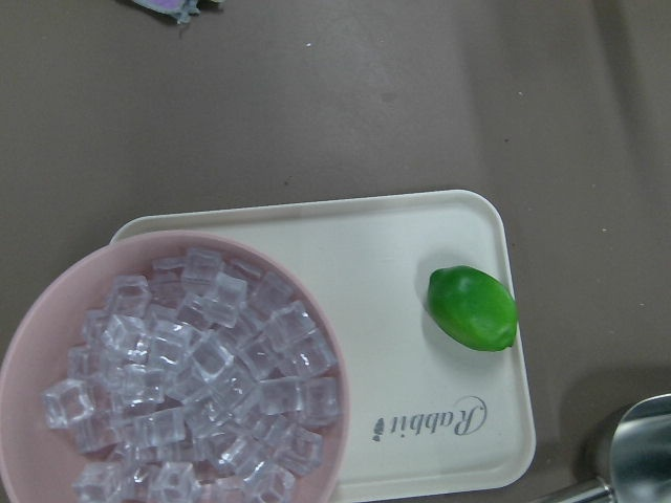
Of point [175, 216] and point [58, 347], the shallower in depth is point [58, 347].
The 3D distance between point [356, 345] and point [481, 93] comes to 23.0 cm.
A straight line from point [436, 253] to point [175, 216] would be 20.7 cm long.
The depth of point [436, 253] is 38.0 cm.
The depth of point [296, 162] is 39.2 cm.
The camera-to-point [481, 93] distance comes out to 40.2 cm.
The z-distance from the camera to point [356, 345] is 37.0 cm.
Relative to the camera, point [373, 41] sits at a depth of 40.8 cm.
